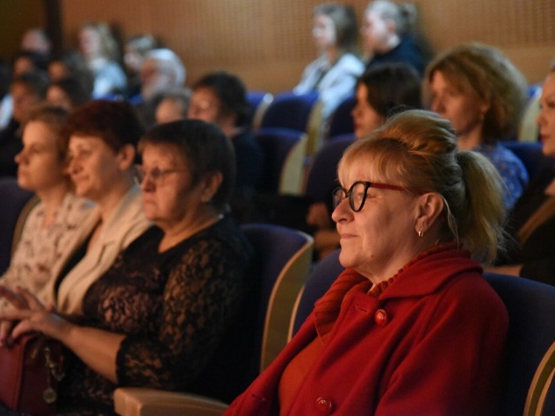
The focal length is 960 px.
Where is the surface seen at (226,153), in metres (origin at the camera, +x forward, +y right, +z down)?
(2.54, -0.14, -0.15)

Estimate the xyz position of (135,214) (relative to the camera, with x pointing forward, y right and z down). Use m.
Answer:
(2.78, -0.41, 0.02)

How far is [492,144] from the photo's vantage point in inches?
124

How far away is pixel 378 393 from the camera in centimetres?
162

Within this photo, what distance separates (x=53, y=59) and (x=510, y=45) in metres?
3.65

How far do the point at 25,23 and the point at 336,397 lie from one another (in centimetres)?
966

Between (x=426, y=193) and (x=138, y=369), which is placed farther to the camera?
(x=138, y=369)

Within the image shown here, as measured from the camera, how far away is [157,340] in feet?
7.70

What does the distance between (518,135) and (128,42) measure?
537 cm

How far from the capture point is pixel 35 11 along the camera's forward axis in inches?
409

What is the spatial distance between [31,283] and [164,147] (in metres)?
0.91

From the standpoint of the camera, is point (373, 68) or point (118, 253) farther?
point (373, 68)

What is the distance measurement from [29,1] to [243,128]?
655 cm

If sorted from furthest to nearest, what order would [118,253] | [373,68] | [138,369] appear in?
1. [373,68]
2. [118,253]
3. [138,369]

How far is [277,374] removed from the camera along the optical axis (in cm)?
187

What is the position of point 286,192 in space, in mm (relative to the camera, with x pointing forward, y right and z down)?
(4460, 43, -71)

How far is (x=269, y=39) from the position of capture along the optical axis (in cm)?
781

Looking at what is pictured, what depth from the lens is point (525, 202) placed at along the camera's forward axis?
2903mm

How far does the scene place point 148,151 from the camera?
2504mm

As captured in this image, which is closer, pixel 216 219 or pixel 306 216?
pixel 216 219

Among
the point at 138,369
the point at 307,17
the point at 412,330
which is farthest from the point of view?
the point at 307,17

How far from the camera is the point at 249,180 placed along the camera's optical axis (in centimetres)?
433

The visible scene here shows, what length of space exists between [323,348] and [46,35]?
326 inches
